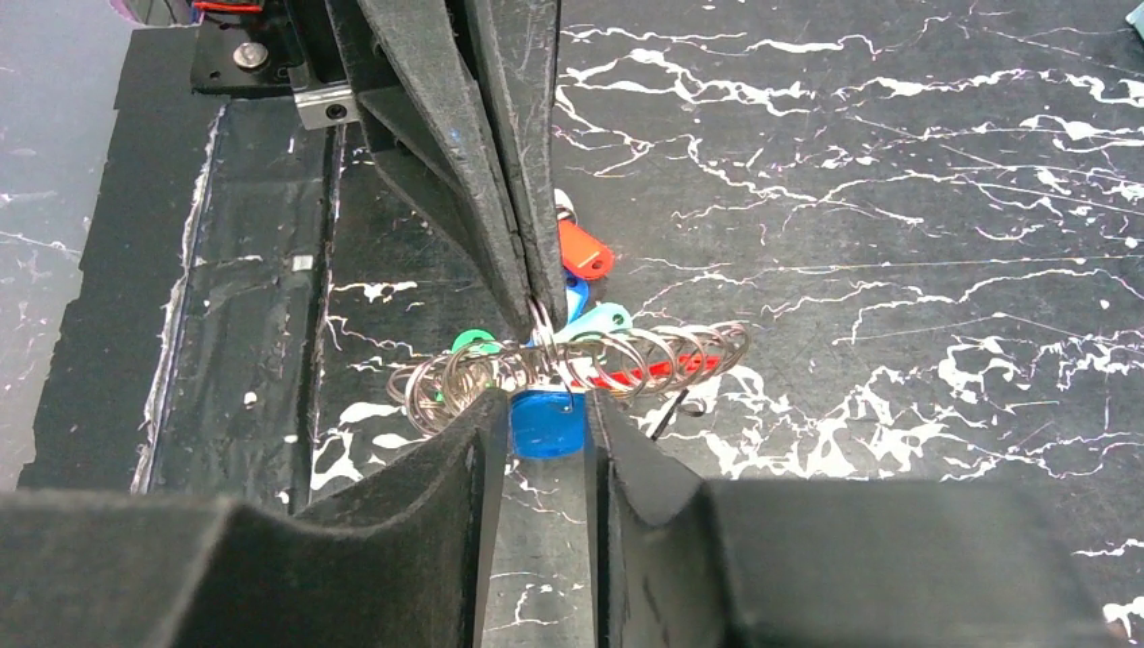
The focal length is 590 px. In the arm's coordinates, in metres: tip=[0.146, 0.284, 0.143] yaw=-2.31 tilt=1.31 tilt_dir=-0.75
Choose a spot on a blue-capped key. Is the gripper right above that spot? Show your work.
Blue-capped key: at (545, 415)
Going straight down, the gripper lands at: (542, 406)
Offset right in the image ~ 0.001 m
Offset up in the image ~ 0.000 m
Image right, in the arm's axes = (cos(yaw), sin(yaw)) = (cos(-2.31), sin(-2.31)) = (-0.674, -0.739)
Image up, in the arm's axes = (-sin(yaw), cos(yaw)) = (0.739, -0.674)
Move = offset right * image right + offset up * image up = 0.001 * (-0.674, -0.739) + 0.000 * (0.739, -0.674) = (-0.001, -0.001) m
New position = tip + move = (0.146, 0.284) + (-0.001, -0.001) = (0.145, 0.283) m
Distance to move = sqrt((-0.001)**2 + (-0.001)**2) = 0.001 m
Lined up (within 0.02 m)? 0.001 < 0.02, so yes
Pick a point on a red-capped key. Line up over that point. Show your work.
Red-capped key: at (586, 255)
Going straight down, the gripper lands at: (542, 406)
Offset right in the image ~ 0.020 m
Offset up in the image ~ 0.113 m
Image right, in the arm's axes = (cos(yaw), sin(yaw)) = (cos(-2.31), sin(-2.31)) = (-0.674, -0.739)
Image up, in the arm's axes = (-sin(yaw), cos(yaw)) = (0.739, -0.674)
Move = offset right * image right + offset up * image up = 0.020 * (-0.674, -0.739) + 0.113 * (0.739, -0.674) = (0.070, -0.091) m
New position = tip + move = (0.146, 0.284) + (0.070, -0.091) = (0.216, 0.193) m
Distance to move = sqrt(0.070**2 + (-0.091)**2) = 0.115 m
Lined up already (within 0.02 m)? 0.115 >= 0.02, so no
